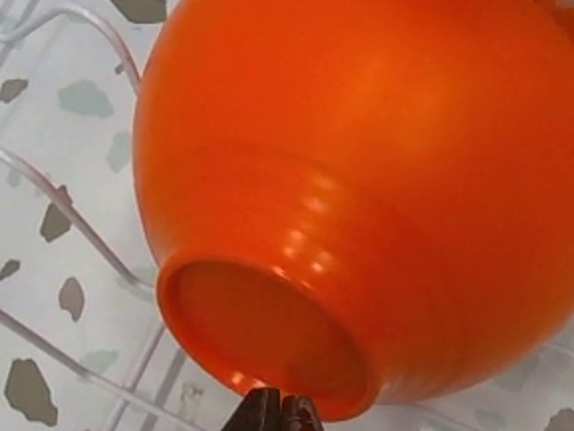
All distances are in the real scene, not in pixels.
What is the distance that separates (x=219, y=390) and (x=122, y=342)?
0.04 m

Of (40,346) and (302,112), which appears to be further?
(40,346)

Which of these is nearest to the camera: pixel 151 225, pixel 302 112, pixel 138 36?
pixel 302 112

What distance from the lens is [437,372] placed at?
14.9cm

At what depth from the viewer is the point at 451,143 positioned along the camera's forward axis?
0.13 metres

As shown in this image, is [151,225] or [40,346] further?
[40,346]

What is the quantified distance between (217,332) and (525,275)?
0.06 meters

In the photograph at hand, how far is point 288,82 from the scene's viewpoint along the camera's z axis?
13.6 centimetres

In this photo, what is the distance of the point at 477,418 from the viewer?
0.21 m

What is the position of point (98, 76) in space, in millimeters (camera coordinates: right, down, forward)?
(-65, -47, 275)

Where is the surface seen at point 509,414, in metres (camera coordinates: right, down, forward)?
(0.063, 0.056, 0.212)

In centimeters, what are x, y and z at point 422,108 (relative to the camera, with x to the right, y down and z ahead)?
(2.3, -1.8, 13.1)

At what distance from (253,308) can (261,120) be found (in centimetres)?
3.6

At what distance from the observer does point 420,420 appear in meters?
0.22

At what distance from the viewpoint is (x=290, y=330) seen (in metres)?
0.15

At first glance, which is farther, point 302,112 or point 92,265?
point 92,265

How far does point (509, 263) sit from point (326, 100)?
0.04 m

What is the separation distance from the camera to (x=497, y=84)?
0.13 meters

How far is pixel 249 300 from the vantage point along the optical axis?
147mm

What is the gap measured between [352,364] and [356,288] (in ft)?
0.06

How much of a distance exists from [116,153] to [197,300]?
0.12 metres

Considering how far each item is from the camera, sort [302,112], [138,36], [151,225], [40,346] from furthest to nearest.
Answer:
[138,36] > [40,346] > [151,225] > [302,112]

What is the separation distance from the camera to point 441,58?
0.13 meters
